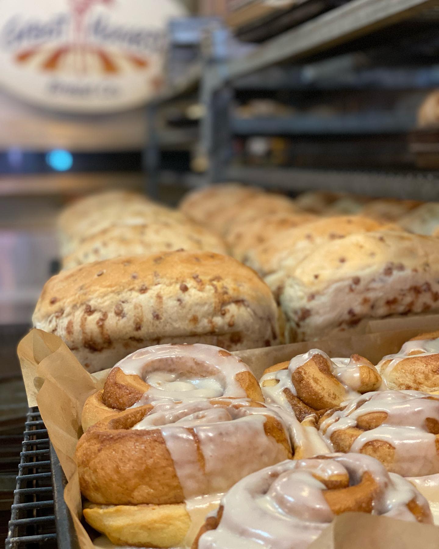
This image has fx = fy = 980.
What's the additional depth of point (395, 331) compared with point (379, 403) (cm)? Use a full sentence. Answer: The difference in camera distance, point (395, 331) minus point (379, 403), is 14.5cm.
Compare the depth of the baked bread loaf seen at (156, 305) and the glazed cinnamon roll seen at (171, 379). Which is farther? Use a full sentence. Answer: Between the baked bread loaf seen at (156, 305) and the glazed cinnamon roll seen at (171, 379), the object deeper in the scene is the baked bread loaf.
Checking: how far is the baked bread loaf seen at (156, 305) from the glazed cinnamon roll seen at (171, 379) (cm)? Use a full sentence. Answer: The segment joining the baked bread loaf seen at (156, 305) and the glazed cinnamon roll seen at (171, 379) has a length of 11.6cm.
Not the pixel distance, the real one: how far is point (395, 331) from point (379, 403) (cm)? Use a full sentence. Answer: As the crow flies, point (395, 331) to point (379, 403) is 15.5cm.
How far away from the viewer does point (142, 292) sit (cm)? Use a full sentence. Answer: The estimated depth of point (142, 292) from the camera is 80.0cm.
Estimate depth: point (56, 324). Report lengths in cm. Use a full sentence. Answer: Point (56, 324) lies at roughly 81.3cm from the camera.
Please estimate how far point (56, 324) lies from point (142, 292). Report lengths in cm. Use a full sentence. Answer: Point (142, 292) lies at a distance from point (56, 324) of about 7.8cm.
